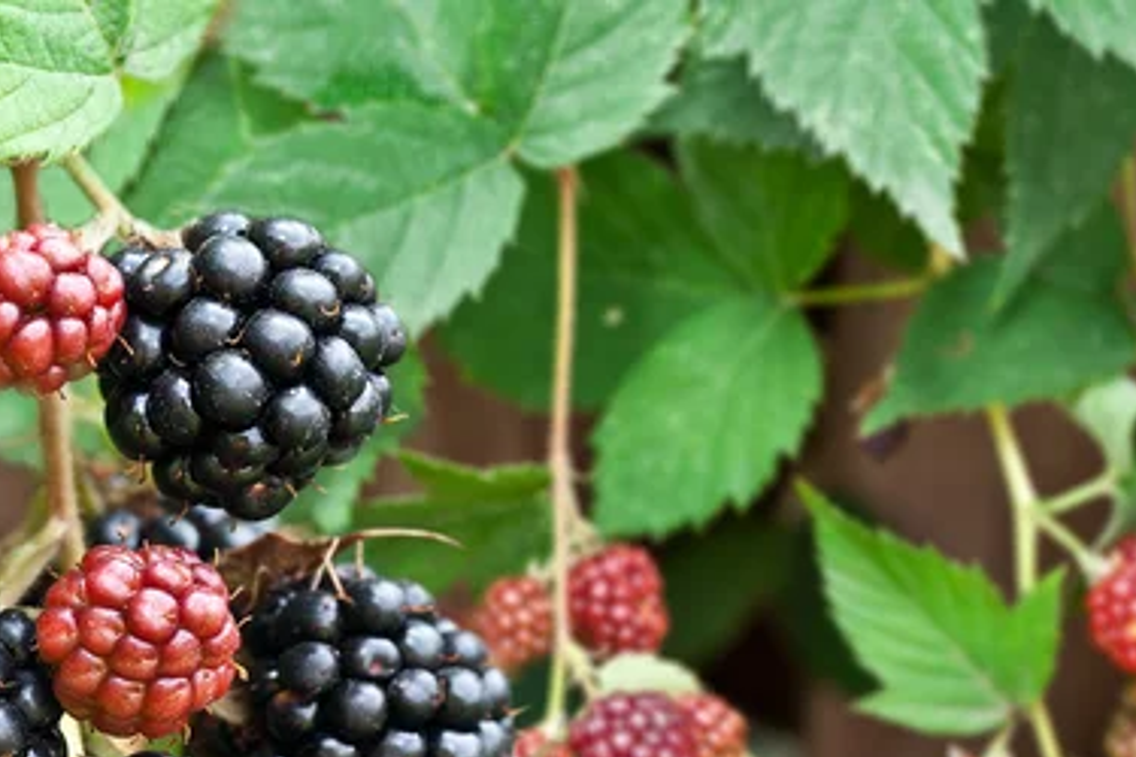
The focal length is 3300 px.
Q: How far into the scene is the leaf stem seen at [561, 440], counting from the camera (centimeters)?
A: approximately 31.5cm
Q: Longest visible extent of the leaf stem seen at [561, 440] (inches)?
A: approximately 2.1in
